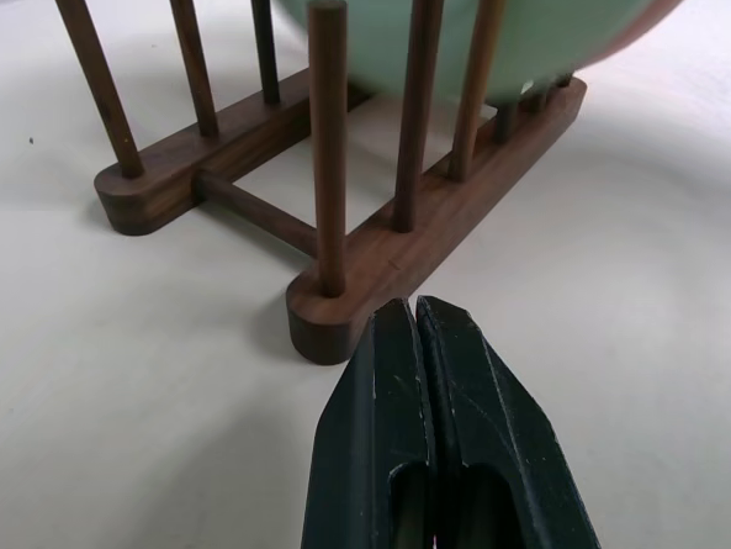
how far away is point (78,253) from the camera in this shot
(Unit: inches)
Around 7.1 in
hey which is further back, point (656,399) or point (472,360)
Point (656,399)
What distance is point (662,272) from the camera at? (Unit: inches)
Around 7.1 in
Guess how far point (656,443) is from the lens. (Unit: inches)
Around 5.2 in
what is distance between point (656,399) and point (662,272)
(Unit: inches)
Around 2.4 in
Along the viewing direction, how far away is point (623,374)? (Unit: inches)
Around 5.8 in
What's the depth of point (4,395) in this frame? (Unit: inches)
Around 5.4 in
